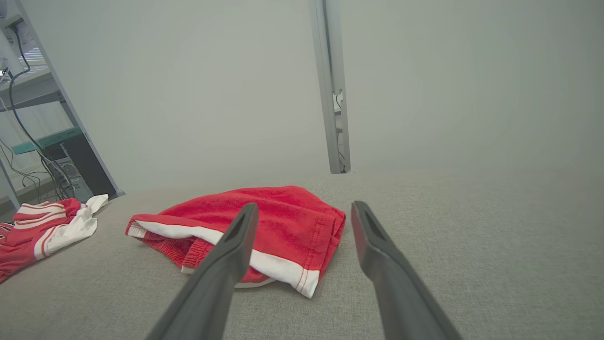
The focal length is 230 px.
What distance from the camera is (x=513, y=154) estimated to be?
0.644m

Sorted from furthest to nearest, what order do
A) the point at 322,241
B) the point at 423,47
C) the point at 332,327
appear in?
the point at 423,47, the point at 322,241, the point at 332,327

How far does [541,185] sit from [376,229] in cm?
40.4

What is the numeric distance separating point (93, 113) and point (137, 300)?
954 millimetres

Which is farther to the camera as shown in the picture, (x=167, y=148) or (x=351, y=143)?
(x=167, y=148)

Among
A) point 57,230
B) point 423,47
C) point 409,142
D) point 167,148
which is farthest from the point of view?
point 167,148

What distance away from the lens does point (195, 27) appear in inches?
26.27

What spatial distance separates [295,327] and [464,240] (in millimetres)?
203

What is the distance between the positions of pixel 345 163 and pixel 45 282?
723 millimetres

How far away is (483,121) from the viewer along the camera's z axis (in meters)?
0.626

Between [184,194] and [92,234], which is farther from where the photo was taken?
[184,194]

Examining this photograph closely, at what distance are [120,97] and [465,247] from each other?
1.073m

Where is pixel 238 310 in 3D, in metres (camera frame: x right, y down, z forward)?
(-0.062, 0.119, 0.224)

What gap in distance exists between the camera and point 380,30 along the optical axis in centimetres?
59.1

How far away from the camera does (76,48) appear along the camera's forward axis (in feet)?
2.489

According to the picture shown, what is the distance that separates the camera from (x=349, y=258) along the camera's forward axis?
25.5 centimetres

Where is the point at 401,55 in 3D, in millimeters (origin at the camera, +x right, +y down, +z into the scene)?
(263, -350, 604)

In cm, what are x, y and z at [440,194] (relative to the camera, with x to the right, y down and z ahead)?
(20.7, 1.1, 34.4)

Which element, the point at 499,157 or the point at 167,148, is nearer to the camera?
the point at 499,157

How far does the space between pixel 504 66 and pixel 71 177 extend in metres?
2.048

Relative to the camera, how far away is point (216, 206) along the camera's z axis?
0.305 m

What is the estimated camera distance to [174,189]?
566 mm

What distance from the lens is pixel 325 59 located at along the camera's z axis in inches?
25.48
